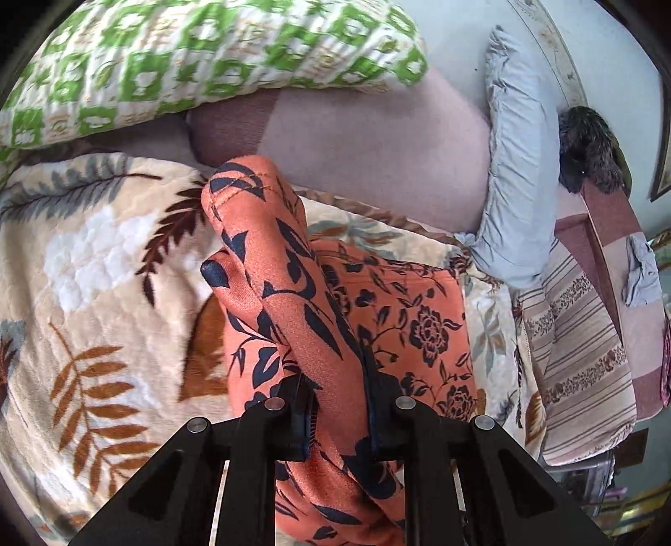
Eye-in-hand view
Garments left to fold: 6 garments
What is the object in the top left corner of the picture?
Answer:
It is a pillow with a green and white pattern.
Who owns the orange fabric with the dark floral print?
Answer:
I can't tell from the photo who owns the orange floral fabric.
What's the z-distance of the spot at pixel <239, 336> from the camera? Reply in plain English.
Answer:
Depth: 15.3 cm.
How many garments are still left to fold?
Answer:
There are 6 garments left to fold.
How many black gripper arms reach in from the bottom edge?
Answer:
Two gripper arms.
